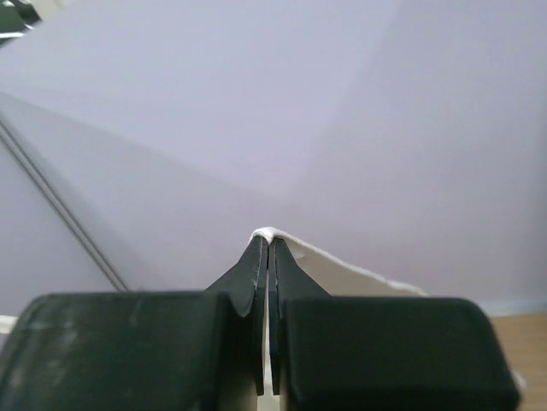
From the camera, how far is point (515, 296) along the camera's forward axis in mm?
763

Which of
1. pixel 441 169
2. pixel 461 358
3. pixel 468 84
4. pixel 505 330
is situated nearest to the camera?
pixel 461 358

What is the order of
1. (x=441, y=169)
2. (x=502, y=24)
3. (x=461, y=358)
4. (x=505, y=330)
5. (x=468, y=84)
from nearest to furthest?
(x=461, y=358) → (x=502, y=24) → (x=468, y=84) → (x=441, y=169) → (x=505, y=330)

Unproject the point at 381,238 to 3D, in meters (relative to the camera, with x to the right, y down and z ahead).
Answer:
(0.246, 0.077, 0.770)

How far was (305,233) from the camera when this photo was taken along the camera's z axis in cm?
81.4

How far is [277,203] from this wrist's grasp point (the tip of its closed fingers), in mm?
640

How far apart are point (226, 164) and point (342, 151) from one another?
26.2 centimetres

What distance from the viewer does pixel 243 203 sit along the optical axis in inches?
31.96

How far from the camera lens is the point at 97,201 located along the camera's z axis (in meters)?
0.925

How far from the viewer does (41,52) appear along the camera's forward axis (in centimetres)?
73.5

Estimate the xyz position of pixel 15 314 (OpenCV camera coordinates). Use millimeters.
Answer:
(-635, 268, 812)

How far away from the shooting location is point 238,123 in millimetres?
709

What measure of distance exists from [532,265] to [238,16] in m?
0.788

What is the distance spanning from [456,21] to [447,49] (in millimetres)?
40

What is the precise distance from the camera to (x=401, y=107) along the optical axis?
0.616 metres

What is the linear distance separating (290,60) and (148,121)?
354 mm

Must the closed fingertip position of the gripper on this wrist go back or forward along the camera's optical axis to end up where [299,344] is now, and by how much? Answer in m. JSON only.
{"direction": "back", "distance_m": 0.116}

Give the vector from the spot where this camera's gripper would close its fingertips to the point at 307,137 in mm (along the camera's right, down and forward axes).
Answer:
(69, -157, 539)

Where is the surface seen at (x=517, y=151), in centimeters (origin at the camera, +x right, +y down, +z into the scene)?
(44.5, -9.7, 60.7)

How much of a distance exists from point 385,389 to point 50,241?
1102mm

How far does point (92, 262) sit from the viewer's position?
1.026 meters

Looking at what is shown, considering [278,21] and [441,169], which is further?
[441,169]

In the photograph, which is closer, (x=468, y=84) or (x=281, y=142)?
(x=468, y=84)

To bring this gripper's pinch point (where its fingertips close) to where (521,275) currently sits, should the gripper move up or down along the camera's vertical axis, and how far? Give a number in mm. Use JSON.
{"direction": "down", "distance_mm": 137}

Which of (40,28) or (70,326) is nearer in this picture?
(70,326)

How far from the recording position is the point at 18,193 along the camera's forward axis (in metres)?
0.880

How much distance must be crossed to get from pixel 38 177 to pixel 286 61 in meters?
0.763
